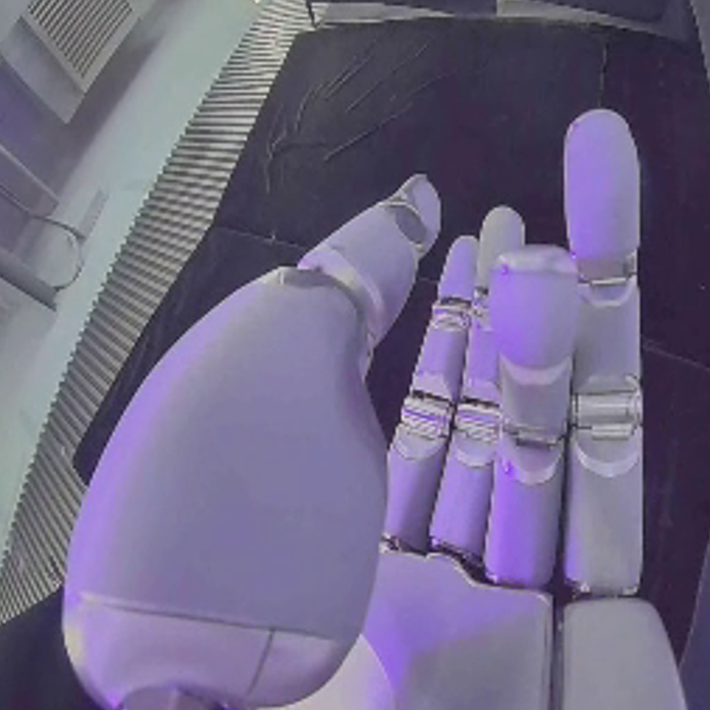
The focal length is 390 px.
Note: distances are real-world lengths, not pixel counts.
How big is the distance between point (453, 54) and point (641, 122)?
469 millimetres

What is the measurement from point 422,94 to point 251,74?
703 mm

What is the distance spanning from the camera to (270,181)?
0.925 meters

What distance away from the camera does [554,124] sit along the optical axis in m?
0.687

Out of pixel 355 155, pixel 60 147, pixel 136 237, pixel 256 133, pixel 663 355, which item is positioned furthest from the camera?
pixel 60 147

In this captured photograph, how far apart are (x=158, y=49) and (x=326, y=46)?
1.049 metres

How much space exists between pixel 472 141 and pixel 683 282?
48.4 cm

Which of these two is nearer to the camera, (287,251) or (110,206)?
(287,251)

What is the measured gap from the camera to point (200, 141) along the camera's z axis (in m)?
1.183

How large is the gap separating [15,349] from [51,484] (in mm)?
754

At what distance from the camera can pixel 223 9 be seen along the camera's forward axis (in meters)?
1.378

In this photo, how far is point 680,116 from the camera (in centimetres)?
59.1

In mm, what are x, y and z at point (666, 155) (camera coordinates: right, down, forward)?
(650, -322, 591)

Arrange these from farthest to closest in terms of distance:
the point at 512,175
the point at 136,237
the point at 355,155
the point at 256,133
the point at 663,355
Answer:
1. the point at 136,237
2. the point at 256,133
3. the point at 355,155
4. the point at 512,175
5. the point at 663,355

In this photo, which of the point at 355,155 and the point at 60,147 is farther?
the point at 60,147

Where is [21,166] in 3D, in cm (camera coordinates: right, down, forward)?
(-158.2, -68.8, 129.5)

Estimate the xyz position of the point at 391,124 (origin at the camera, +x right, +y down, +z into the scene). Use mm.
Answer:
(86, -432, 828)

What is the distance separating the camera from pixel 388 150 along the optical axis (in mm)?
812

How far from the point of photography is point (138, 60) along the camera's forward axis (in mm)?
1457

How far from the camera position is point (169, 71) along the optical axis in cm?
139.1

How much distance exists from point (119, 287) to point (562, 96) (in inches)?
54.76

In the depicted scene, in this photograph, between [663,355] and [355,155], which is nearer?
[663,355]

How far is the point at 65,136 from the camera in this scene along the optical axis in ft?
4.687
